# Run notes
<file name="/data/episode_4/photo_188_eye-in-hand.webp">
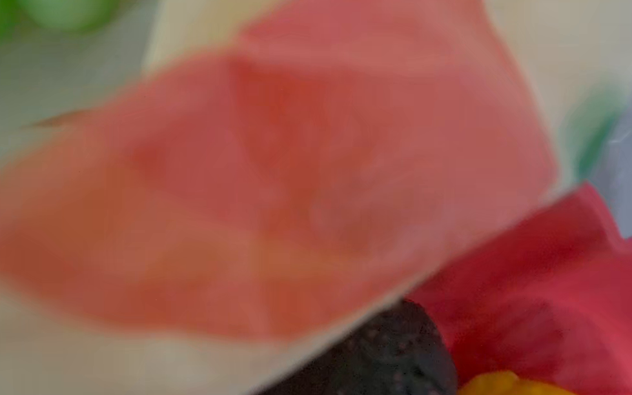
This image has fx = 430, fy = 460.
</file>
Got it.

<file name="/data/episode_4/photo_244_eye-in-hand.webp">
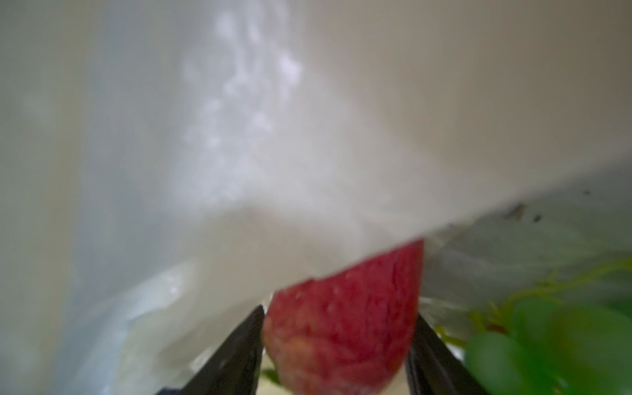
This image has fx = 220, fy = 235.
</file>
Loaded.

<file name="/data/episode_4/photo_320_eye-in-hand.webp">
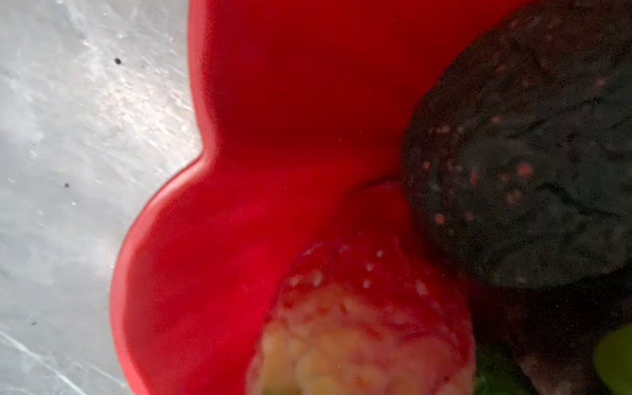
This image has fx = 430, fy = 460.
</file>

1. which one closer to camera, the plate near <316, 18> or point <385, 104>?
The plate near <316, 18>, by the look of it.
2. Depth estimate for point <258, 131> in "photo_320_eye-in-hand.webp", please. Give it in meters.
About 0.087 meters from the camera.
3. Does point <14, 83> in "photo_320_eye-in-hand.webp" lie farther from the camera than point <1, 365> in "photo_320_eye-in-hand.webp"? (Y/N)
N
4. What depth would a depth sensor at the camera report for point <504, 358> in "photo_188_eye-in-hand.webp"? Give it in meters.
Looks like 0.139 meters.
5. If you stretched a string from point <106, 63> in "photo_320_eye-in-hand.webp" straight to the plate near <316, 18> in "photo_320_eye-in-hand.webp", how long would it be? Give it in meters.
Just about 0.073 meters.
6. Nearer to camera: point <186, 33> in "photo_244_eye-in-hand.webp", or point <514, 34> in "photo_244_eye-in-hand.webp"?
Point <514, 34> in "photo_244_eye-in-hand.webp" is closest.
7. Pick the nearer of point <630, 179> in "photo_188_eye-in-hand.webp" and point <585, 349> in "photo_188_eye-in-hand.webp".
Point <585, 349> in "photo_188_eye-in-hand.webp" is nearer the lens.
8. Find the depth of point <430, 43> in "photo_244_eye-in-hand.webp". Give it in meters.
Estimated at 0.077 meters.
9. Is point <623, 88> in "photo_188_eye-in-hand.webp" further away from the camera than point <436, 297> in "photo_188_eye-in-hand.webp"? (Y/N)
Y
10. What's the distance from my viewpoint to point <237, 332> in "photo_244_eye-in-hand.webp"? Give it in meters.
Close to 0.076 meters.
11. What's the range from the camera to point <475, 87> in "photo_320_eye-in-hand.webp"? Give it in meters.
0.083 meters.
